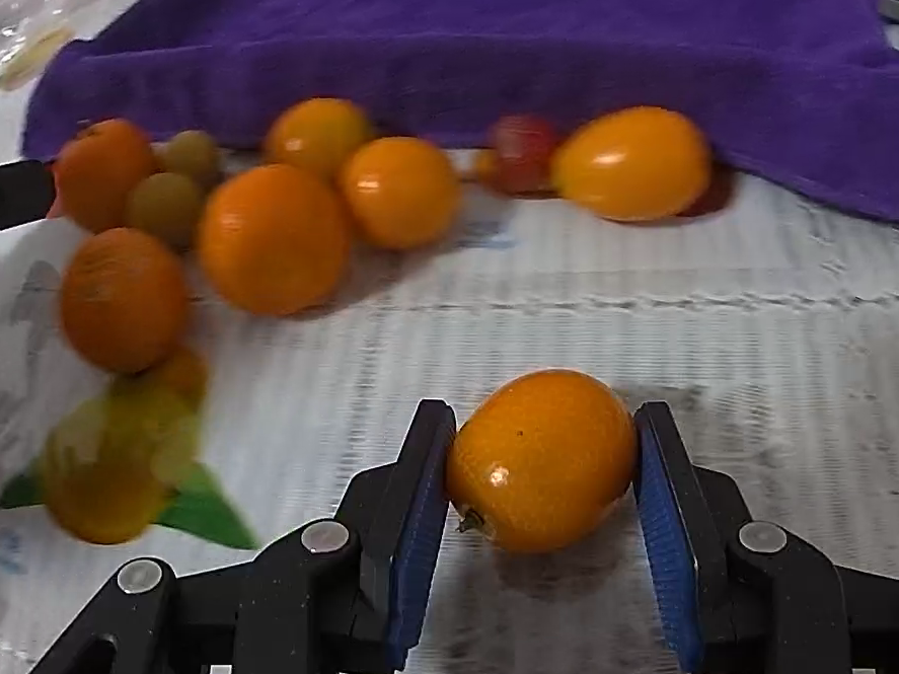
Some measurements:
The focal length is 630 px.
Scanning the photo bottom row first and moving up, which gets encountered earlier, the yellow fruit at (641, 162) or the smooth orange fruit at (544, 455)?
the smooth orange fruit
If the image is revealed gradually from the bottom up, which of the yellow fruit at (641, 162) or the smooth orange fruit at (544, 455) appears first?
the smooth orange fruit
Assuming they are the same real size, which would fill less of this camera's frame, the yellow fruit at (641, 162) or the smooth orange fruit at (544, 455)?
the yellow fruit
Suppose you skip the yellow fruit at (641, 162) except when it is nearer the camera than the smooth orange fruit at (544, 455). Do you skip the yellow fruit at (641, 162)?
yes
